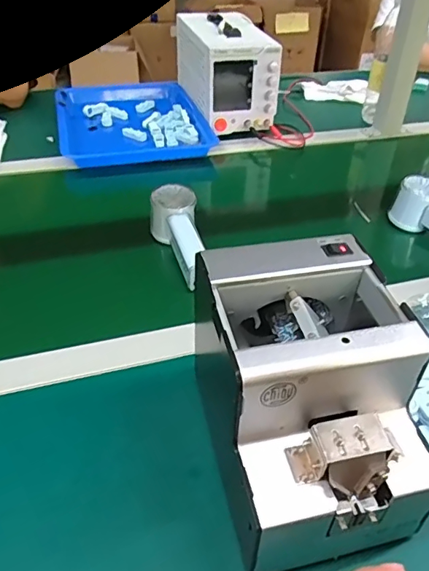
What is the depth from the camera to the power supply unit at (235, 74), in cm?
92.4
